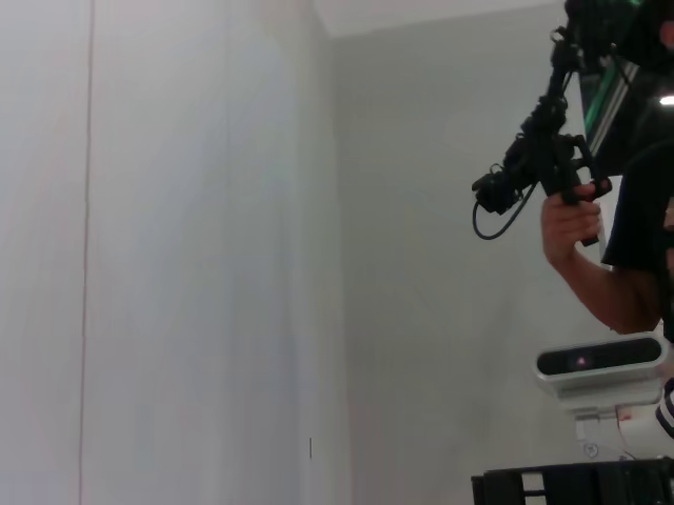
> What's the range from the camera to pixel column 305, row 141? (in m) Format: JSON
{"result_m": 1.53}
> how far is it pixel column 305, row 141 to pixel column 351, row 285
(in m) Format: JSON
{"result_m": 0.45}
> Quick one: depth of pixel column 380, row 387? (in m) Format: JSON
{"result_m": 1.72}
> pixel column 98, row 411 or pixel column 351, row 285 nearer to camera
Format: JSON
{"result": "pixel column 98, row 411"}
> Report the point-to-point distance between pixel column 166, row 187 and pixel column 141, row 384. (in m) Format: JSON
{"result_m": 0.26}
> Estimate the distance between the camera and pixel column 376, row 113. (in m) Format: JSON
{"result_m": 1.86}
> Give the depth of pixel column 141, row 384 relative to the camera. (in m) Format: JSON
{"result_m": 0.75}
